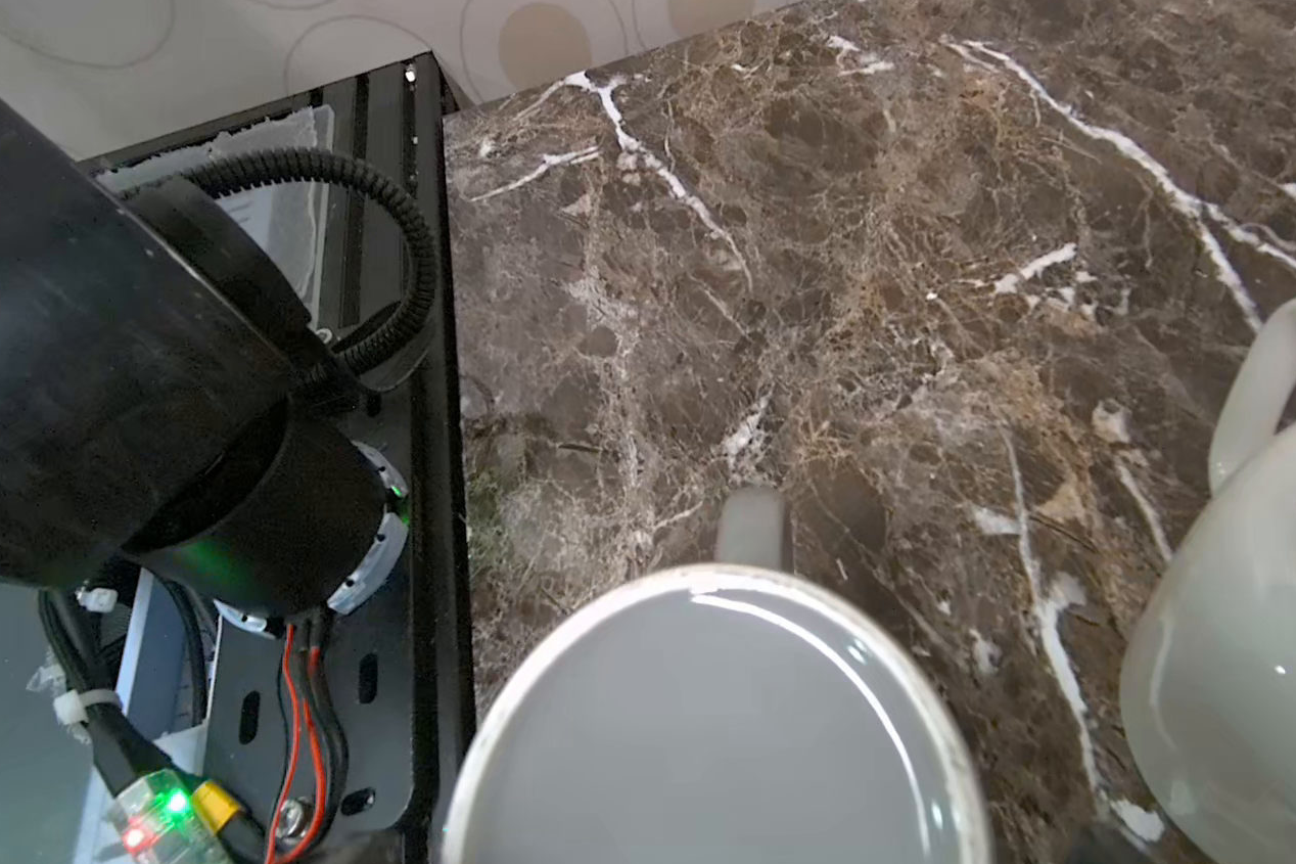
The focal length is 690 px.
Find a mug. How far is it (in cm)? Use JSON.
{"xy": [719, 863], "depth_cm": 9.6}
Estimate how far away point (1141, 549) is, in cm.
21.5
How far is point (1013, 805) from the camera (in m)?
0.188
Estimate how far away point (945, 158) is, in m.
0.313
